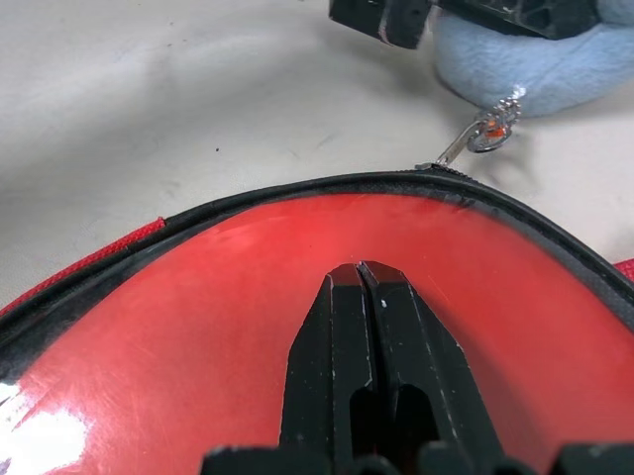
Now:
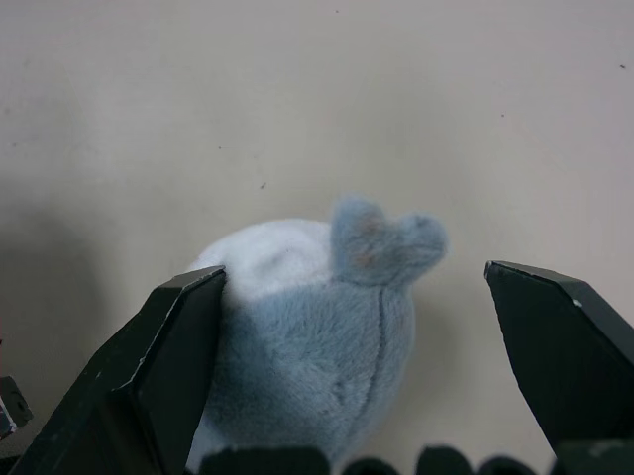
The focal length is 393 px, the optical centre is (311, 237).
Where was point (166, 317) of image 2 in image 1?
on the gripper
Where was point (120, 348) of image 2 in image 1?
on the gripper
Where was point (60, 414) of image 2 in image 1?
on the gripper
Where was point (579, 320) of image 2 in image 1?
on the gripper
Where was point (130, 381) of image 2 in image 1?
on the gripper
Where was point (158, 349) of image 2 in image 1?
on the gripper
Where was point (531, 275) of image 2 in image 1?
on the gripper
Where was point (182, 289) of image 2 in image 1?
on the gripper
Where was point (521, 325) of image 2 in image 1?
on the gripper
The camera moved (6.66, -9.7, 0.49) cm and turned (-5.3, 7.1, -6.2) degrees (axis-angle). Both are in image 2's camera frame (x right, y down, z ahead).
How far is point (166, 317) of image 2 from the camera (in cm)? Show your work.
Same point in image 1: it moves with the camera, so can't triangulate
Estimated depth ≈ 7.0 cm
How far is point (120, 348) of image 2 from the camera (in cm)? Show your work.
Same point in image 1: it moves with the camera, so can't triangulate
Estimated depth ≈ 6.5 cm
